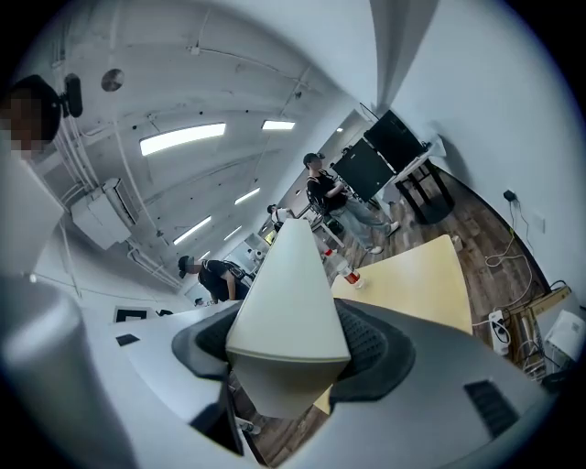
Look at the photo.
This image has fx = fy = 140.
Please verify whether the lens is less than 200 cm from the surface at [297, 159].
Nope.
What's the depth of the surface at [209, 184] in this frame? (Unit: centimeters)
About 342.2 cm.
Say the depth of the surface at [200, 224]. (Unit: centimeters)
About 315.0 cm.
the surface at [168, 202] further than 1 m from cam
Yep.
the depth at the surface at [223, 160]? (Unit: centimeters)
About 298.1 cm.
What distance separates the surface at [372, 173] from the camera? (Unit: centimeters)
About 110.6 cm.
